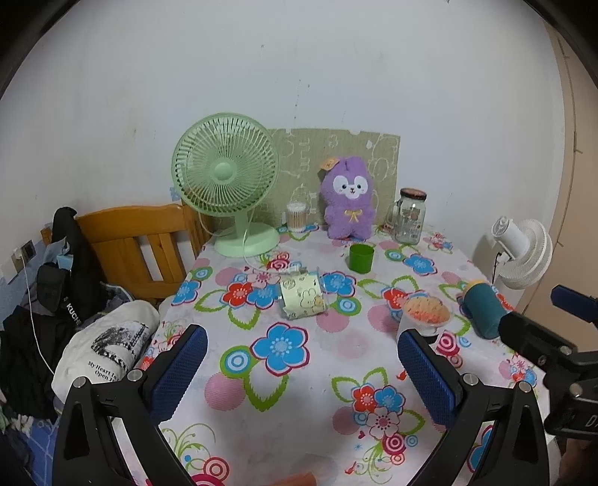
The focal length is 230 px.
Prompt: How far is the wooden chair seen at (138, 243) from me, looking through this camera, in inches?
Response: 26.1 in

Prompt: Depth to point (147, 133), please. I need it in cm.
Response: 49.1 cm

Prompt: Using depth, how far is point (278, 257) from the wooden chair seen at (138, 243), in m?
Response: 0.539 m

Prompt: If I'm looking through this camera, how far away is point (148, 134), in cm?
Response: 49.4 cm

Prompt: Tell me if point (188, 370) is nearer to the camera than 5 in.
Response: yes

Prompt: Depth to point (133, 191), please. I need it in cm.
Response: 57.7 cm

